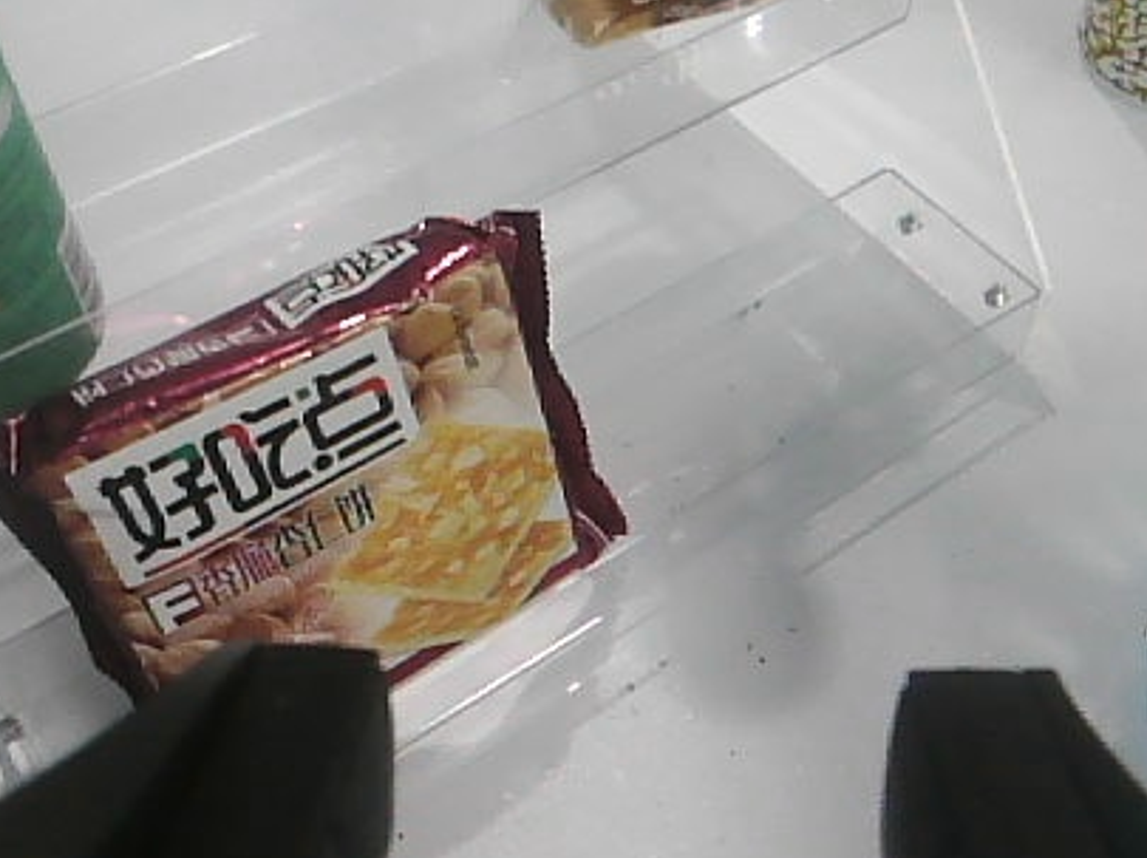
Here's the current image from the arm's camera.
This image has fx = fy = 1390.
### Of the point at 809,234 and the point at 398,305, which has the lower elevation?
The one that's lower is the point at 809,234.

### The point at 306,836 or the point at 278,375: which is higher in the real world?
Of the point at 306,836 and the point at 278,375, the point at 306,836 is higher.

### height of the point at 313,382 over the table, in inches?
Measured up from the table, the point at 313,382 is at 4.8 inches.

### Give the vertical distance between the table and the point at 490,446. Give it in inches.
Measured up from the table, the point at 490,446 is at 3.1 inches.

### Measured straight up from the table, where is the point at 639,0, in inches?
Measured up from the table, the point at 639,0 is at 5.2 inches.

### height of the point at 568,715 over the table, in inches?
The point at 568,715 is 0.0 inches above the table.

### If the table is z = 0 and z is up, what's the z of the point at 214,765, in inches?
Measured up from the table, the point at 214,765 is at 11.2 inches.

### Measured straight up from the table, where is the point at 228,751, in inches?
Measured up from the table, the point at 228,751 is at 11.2 inches.

